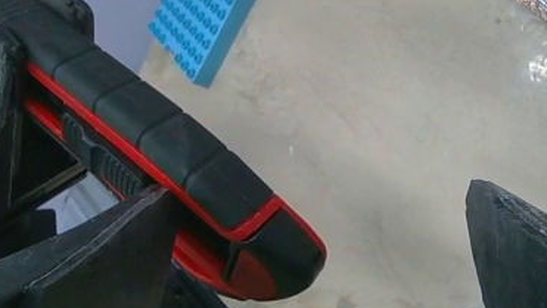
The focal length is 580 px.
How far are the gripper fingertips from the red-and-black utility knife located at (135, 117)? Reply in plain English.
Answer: Straight-line range from the fingertips to the red-and-black utility knife located at (135, 117): 5.0 centimetres.
